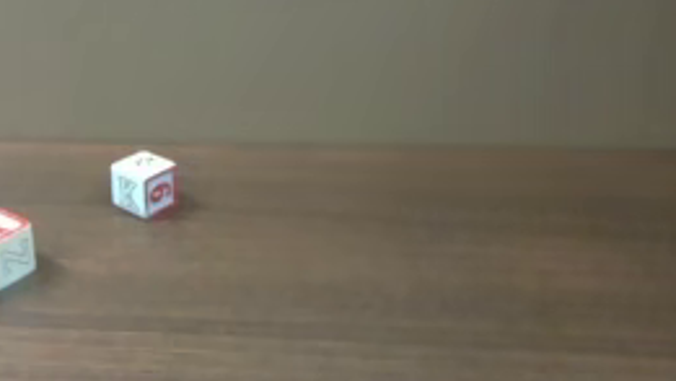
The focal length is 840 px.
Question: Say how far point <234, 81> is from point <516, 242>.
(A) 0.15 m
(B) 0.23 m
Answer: (B) 0.23 m

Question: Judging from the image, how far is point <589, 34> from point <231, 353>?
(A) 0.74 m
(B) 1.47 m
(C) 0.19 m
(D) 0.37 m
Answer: (D) 0.37 m

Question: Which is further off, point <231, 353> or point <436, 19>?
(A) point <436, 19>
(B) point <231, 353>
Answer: (A) point <436, 19>

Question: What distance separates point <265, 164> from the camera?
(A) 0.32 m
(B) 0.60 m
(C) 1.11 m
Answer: (B) 0.60 m

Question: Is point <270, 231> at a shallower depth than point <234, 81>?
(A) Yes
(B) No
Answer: (A) Yes

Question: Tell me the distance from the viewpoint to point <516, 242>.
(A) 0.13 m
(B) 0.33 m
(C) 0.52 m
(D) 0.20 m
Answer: (C) 0.52 m

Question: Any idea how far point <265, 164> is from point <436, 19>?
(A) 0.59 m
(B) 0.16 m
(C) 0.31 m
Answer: (B) 0.16 m

